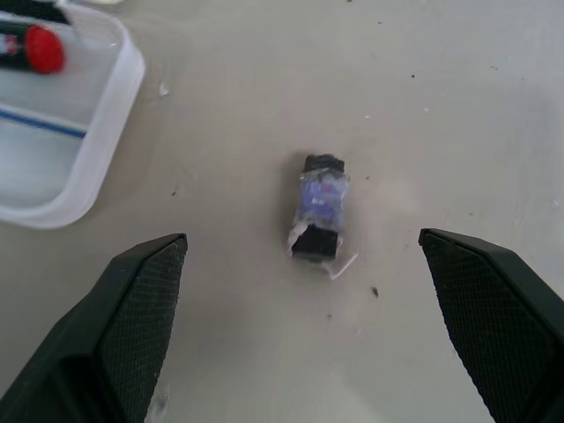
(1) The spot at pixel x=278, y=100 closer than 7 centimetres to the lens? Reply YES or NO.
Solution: NO
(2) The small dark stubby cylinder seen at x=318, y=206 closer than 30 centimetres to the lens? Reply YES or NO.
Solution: YES
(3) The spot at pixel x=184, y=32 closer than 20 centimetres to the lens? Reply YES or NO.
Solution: YES
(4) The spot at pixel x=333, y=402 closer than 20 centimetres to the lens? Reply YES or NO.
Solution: YES
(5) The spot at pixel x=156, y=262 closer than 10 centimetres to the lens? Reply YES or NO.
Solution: YES
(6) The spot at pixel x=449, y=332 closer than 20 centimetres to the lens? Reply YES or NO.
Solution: YES
